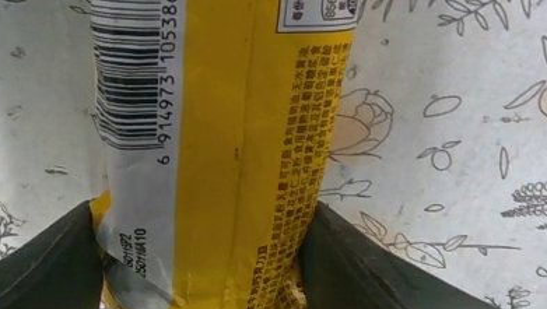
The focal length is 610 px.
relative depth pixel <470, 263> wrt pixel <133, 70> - 2 inches
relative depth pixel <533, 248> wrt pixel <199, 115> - 2 inches
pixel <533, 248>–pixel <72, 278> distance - 5 inches
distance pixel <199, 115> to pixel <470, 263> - 4 inches
